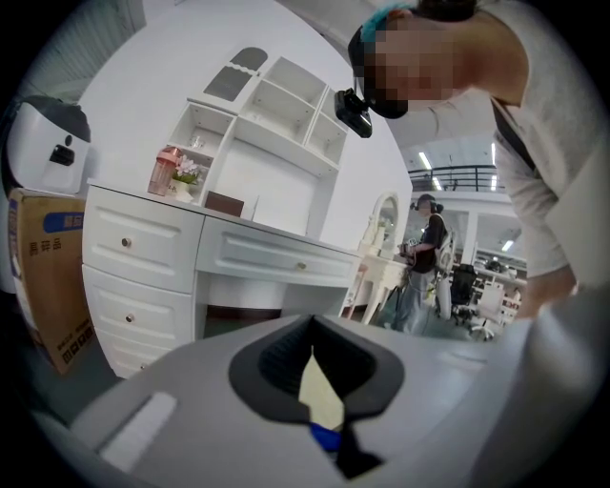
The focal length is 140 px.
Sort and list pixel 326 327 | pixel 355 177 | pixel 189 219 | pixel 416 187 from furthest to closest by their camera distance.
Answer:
1. pixel 416 187
2. pixel 355 177
3. pixel 189 219
4. pixel 326 327

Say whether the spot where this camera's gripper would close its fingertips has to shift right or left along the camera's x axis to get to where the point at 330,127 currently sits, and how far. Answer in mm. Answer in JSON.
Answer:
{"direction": "right", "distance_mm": 157}

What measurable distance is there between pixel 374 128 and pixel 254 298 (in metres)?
2.200

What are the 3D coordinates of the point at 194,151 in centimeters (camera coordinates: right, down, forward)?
(-53.6, -44.0, 50.5)

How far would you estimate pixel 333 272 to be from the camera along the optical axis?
55.7 cm

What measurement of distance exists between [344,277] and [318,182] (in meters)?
0.817

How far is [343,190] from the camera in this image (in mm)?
1269

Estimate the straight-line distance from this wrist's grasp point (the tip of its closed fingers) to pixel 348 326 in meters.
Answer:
0.029

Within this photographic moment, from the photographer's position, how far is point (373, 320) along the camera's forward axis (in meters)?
1.706

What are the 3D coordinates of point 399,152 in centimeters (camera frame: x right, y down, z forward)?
(135.2, -133.9, 169.8)

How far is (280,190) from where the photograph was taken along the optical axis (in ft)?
3.249

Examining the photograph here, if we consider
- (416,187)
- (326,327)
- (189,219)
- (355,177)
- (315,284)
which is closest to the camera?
(326,327)

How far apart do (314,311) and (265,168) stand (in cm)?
99.3

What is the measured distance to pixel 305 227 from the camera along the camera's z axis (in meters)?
1.125

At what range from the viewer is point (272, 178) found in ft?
3.111

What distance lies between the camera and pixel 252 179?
2.901ft

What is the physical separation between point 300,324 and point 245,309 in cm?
112.5

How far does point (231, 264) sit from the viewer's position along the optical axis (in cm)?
37.0

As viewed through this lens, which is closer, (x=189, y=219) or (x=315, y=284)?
(x=189, y=219)

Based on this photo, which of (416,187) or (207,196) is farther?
(416,187)

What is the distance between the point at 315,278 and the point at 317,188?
81.3 cm

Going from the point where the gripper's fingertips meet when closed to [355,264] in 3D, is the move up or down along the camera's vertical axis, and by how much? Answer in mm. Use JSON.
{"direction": "down", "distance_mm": 39}

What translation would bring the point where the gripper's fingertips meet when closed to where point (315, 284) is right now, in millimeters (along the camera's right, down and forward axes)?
(22, 101, 417)

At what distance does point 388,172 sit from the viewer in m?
1.594

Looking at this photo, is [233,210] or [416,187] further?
[416,187]

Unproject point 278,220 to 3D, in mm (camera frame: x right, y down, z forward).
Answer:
(-209, -165, 1009)

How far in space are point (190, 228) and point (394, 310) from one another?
277.8 cm
